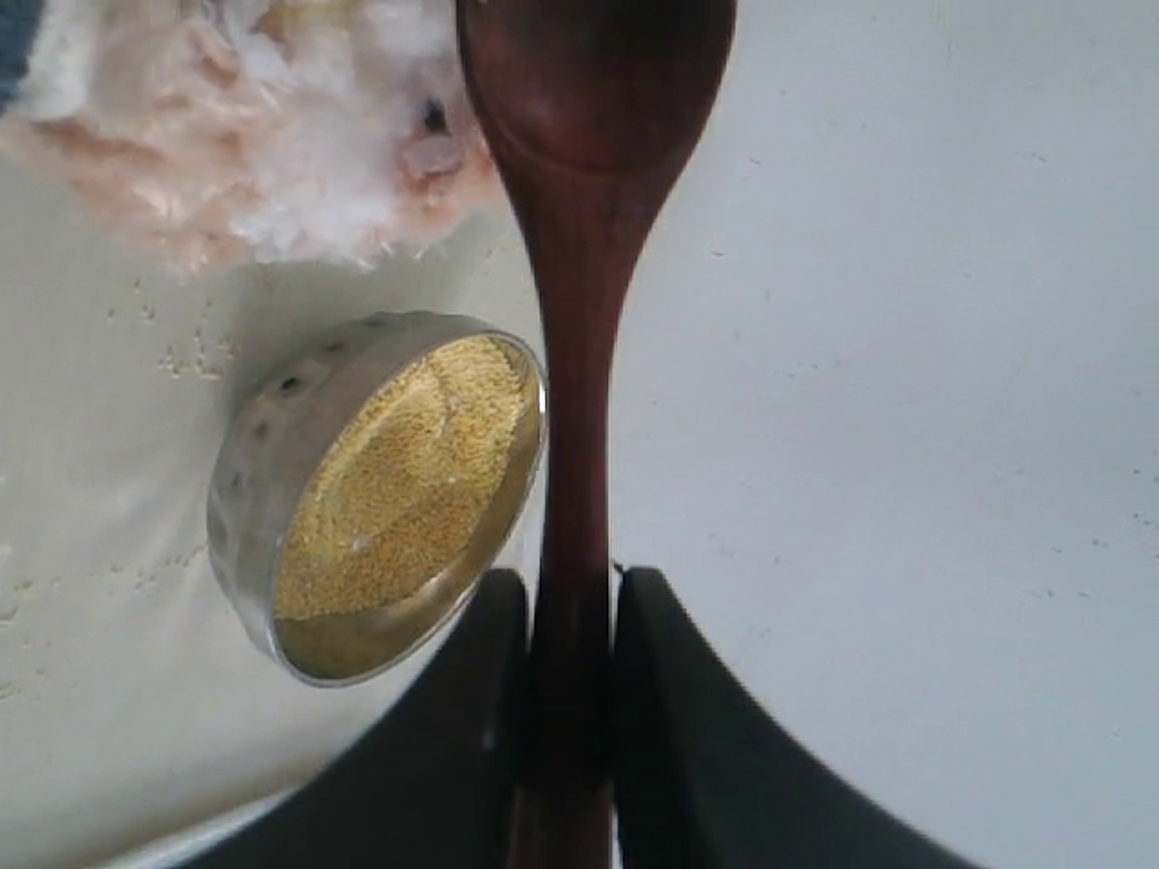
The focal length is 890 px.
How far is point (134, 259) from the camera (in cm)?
25.5
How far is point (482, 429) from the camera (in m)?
0.355
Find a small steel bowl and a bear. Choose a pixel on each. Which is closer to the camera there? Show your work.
Small steel bowl: pixel (254, 478), depth ≈ 26.8 cm
Bear: pixel (234, 125), depth ≈ 13.1 cm
Depths: 13.1 < 26.8
Answer: bear
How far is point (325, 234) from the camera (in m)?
0.157
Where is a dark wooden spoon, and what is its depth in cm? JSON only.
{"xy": [580, 343], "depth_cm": 10.9}
